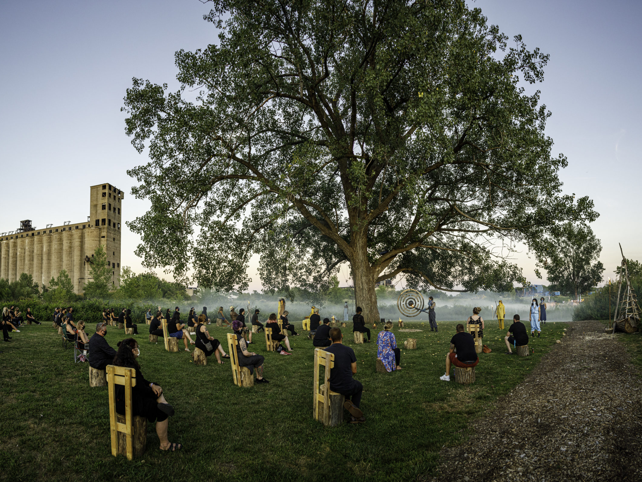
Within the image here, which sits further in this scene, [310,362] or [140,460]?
[310,362]

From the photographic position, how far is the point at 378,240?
82.9 ft

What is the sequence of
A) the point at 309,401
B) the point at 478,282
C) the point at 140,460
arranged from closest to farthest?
the point at 140,460
the point at 309,401
the point at 478,282

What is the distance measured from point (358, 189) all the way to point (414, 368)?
11074mm

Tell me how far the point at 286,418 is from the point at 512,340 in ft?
34.2

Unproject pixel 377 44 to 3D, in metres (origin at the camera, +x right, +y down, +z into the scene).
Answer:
(2.76, -9.80, 19.04)

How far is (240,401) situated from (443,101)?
14.2 m

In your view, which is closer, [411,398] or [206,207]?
[411,398]

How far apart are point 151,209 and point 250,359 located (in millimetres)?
11483

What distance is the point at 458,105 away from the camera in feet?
56.5

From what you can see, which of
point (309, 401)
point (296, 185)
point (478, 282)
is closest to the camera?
point (309, 401)

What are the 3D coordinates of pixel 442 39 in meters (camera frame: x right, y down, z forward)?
(5.21, -8.70, 16.62)

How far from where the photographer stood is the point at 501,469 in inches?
210

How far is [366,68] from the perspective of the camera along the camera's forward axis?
20949 mm

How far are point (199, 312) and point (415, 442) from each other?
35542 mm

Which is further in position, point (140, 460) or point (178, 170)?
point (178, 170)

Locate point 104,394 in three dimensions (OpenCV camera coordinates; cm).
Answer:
(-483, 343, 815)

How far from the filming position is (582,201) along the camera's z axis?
19121mm

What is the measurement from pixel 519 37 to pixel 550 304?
205 feet

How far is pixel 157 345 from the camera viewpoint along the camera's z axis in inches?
619

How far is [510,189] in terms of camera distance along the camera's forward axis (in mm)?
20608

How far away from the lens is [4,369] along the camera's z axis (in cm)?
984

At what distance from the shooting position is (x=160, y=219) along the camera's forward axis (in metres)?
17.2
